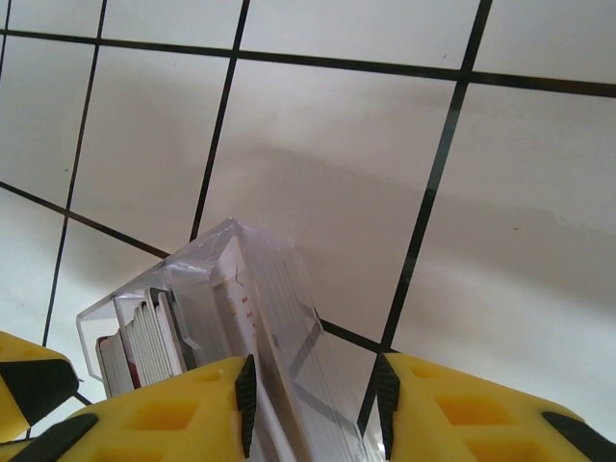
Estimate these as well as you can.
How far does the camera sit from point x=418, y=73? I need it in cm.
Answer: 13.4cm
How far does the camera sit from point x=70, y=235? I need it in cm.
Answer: 22.4cm
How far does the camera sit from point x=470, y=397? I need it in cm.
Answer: 7.0cm
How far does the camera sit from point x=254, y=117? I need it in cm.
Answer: 16.5cm
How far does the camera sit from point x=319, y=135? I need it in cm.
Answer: 15.2cm
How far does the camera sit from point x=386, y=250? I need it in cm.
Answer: 14.0cm
